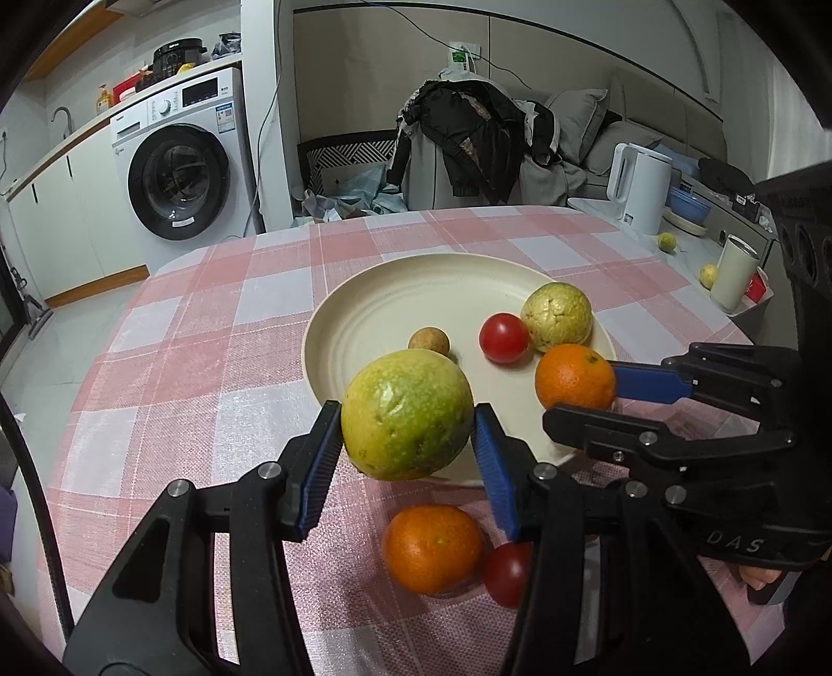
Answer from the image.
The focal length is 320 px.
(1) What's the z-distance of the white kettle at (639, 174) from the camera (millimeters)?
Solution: 633 millimeters, roughly.
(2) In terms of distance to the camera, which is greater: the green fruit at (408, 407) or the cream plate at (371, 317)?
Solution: The cream plate is further away.
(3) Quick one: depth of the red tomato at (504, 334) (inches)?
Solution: Roughly 7.3 inches.
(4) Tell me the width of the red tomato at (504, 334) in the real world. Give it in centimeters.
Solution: Something like 3.0 centimeters.
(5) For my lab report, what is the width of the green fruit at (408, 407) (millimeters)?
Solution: Roughly 44 millimeters.
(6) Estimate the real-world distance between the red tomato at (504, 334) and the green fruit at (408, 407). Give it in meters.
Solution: About 0.110 meters apart.
